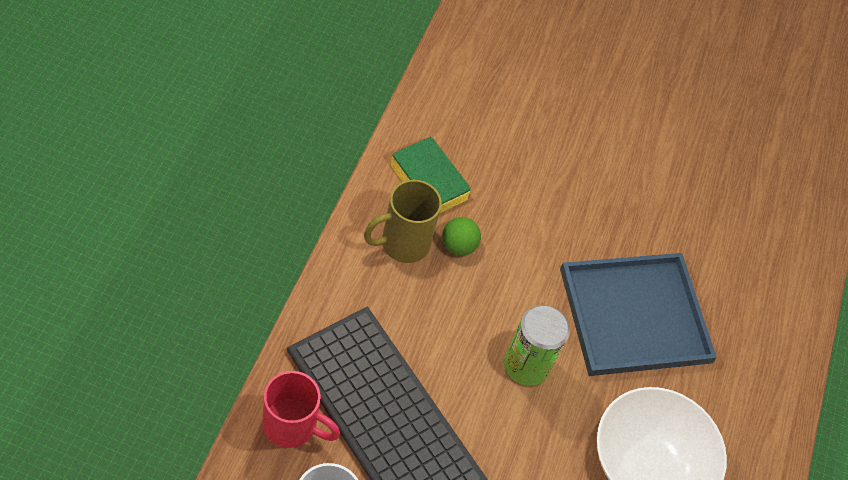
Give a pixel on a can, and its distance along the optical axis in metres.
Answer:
[536,345], 1.507 metres

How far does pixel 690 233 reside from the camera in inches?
70.27

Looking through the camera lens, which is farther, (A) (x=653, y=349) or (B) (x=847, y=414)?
(B) (x=847, y=414)

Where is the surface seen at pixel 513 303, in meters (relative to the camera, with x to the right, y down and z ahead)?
(0.129, 0.092, 1.675)

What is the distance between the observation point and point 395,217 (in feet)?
5.269

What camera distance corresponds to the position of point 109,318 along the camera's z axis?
2573 millimetres

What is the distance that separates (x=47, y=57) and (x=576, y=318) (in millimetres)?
1820

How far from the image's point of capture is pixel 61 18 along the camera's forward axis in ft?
9.851

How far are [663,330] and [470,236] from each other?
0.313m

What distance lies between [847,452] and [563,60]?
4.246ft

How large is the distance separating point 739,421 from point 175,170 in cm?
163.2

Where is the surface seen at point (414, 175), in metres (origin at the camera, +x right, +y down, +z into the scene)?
(-0.014, -0.096, 1.731)

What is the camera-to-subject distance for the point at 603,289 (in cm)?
170.5

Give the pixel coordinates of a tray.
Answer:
[636, 314]

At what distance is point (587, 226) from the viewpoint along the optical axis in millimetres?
1765

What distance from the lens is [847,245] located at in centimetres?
181.5

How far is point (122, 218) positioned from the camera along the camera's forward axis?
2713mm

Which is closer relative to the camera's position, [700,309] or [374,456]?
[374,456]

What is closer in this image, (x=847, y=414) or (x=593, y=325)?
(x=593, y=325)
